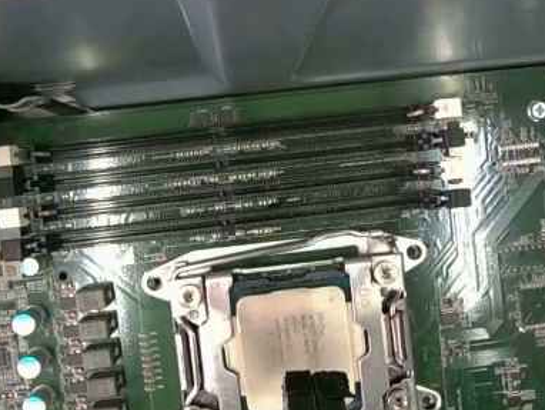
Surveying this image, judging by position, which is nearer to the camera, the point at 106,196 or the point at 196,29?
the point at 196,29

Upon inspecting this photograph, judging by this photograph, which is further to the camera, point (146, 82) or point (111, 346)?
point (111, 346)

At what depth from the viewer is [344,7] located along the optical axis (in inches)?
4.26

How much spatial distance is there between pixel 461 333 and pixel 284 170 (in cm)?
8.9

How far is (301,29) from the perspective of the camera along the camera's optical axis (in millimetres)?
120

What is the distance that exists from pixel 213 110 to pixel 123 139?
33mm

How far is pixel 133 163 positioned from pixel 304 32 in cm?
9.7

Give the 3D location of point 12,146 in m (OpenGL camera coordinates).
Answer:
(-0.084, 0.019, -0.182)

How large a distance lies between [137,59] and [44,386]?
0.126 m

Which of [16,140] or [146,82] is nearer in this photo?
[146,82]

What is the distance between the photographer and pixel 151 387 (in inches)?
8.09

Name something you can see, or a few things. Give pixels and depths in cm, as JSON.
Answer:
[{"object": "cpu cover", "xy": [191, 347], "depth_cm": 20.1}, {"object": "case wall", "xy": [251, 0], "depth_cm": 9.7}]

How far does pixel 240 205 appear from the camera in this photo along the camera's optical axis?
202 millimetres

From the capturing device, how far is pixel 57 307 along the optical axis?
202 mm

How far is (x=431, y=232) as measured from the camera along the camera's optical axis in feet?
0.680

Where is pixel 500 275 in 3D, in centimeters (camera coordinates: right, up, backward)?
(8.4, -2.6, -20.9)

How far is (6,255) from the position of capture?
0.183 meters

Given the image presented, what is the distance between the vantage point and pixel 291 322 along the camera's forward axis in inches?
7.81
